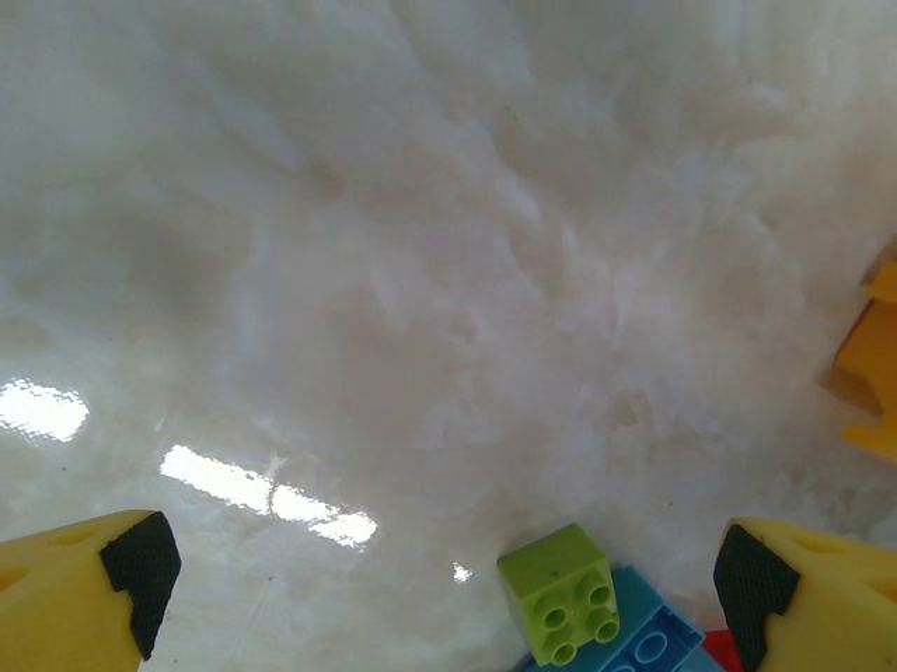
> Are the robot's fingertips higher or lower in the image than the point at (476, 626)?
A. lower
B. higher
B
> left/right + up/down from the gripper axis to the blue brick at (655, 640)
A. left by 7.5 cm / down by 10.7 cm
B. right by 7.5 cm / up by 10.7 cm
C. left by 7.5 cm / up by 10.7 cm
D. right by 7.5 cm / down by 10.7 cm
D
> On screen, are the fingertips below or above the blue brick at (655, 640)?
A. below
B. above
B
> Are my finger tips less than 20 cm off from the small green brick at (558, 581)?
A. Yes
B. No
A
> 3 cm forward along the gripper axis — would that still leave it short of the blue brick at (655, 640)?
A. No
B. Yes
B
